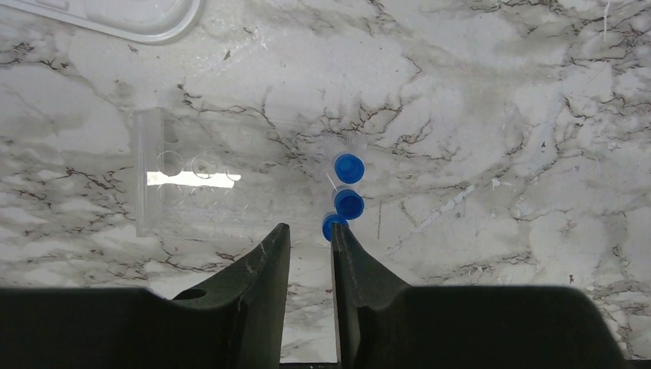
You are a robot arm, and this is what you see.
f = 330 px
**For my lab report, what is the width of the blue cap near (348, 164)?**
About 1.4 cm

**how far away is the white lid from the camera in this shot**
About 18.7 cm

